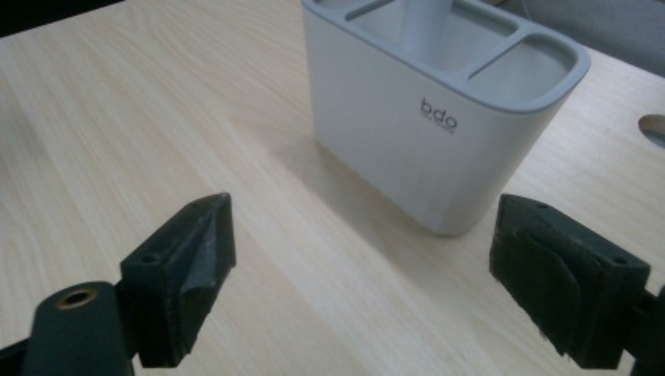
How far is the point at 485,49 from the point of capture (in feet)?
0.650

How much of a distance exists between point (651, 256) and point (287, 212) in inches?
9.57

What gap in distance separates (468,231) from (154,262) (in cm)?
21.1

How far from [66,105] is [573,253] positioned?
14.98 inches

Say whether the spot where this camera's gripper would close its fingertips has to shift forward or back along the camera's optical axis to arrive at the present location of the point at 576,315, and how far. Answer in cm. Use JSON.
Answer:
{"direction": "back", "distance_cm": 4.3}

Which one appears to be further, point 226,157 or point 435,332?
point 226,157

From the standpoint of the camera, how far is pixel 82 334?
0.053 m

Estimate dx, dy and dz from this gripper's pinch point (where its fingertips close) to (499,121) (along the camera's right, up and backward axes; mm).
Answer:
(61, 34, -28)

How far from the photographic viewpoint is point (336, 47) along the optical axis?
7.35 inches

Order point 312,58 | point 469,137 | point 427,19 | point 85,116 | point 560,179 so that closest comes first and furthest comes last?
point 469,137, point 427,19, point 312,58, point 560,179, point 85,116

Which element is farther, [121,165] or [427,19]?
[121,165]

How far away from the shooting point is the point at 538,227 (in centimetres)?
8.0

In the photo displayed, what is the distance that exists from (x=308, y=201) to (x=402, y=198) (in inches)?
2.63

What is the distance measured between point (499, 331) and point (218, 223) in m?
0.180

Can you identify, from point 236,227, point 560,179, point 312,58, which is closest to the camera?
point 312,58

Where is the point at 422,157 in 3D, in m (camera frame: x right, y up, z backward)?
(0.049, 0.016, -0.185)

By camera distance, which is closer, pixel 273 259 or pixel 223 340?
pixel 223 340

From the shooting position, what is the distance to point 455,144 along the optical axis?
0.534 feet

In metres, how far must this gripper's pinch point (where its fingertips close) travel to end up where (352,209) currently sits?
0.130

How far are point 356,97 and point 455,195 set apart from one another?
79 millimetres

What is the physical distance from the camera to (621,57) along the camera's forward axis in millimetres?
1327

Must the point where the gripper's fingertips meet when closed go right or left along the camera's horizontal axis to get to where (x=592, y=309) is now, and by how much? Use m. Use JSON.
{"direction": "right", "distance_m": 0.042}

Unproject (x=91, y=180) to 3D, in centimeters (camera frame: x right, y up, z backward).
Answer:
(-18.0, 0.5, -25.4)

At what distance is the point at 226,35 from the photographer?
37.1 cm

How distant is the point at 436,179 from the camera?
18.8 cm

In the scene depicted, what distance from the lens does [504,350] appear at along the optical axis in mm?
189

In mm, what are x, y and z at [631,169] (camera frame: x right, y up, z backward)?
(234, 14, -265)
